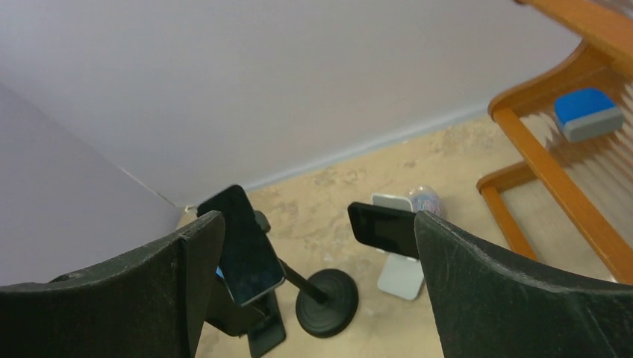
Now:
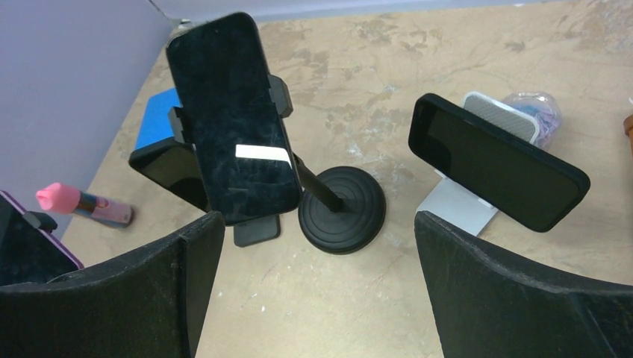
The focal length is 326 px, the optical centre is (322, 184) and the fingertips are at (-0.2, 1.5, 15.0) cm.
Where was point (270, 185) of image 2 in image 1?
[265, 272]
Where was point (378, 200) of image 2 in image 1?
[350, 284]
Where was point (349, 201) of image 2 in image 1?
[330, 291]
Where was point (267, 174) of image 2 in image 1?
[262, 266]
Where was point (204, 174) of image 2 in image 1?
[225, 276]
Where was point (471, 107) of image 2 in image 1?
[377, 202]
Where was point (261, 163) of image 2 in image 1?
[257, 261]
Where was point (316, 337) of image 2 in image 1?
out of view
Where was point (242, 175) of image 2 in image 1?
[247, 271]
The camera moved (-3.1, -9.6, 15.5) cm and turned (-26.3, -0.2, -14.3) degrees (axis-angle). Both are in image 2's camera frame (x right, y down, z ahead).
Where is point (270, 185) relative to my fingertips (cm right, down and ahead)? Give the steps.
Match in image 1: (265, 272)
Lens distortion: small
Corrected for the turn = (265, 272) rotated by (26.3, 0.2, 14.3) degrees = (266, 104)
Shift in y = 104 - 185 = -81 px
Pixels from centre = 104 - 184 = -80 px
Depth = (focal length × move down - pixels from centre × move ahead) / shift = (326 × (-9.6) - (-80) × 15.5) / (-81) = (-3129.6 - (-1240)) / (-81) = -1889.6 / (-81) = 23.3 cm
Right of the camera = (x - centre x) × depth / focal length = (270 - 322) × 23.3 / 326 = -3.7 cm
Down from the camera = (y - centre y) × depth / focal length = (185 - 184) × 23.3 / 326 = 0.1 cm
Offset = (right, down, depth) - fingertips = (-3.7, 0.1, 23.3) - (-0.2, 1.5, 15.0) = (-3.5, -1.4, 8.3) cm
Between the fingers? no
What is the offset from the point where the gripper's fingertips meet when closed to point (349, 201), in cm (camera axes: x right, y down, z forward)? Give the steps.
Match in image 1: (330, 291)
Lens distortion: small
Corrected for the turn = (330, 291) rotated by (26.3, 0.2, 14.3) degrees = (324, 138)
Shift in y = 138 - 201 = -63 px
Pixels from centre = 138 - 184 = -46 px
Depth = (focal length × move down - pixels from centre × move ahead) / shift = (326 × (-9.6) - (-46) × 15.5) / (-63) = (-3129.6 - (-713)) / (-63) = -2416.6 / (-63) = 38.4 cm
Right of the camera = (x - centre x) × depth / focal length = (349 - 322) × 38.4 / 326 = 3.2 cm
Down from the camera = (y - centre y) × depth / focal length = (201 - 184) × 38.4 / 326 = 2.0 cm
Offset = (right, down, depth) - fingertips = (3.2, 2.0, 38.4) - (-0.2, 1.5, 15.0) = (3.4, 0.5, 23.4) cm
Between the fingers? no
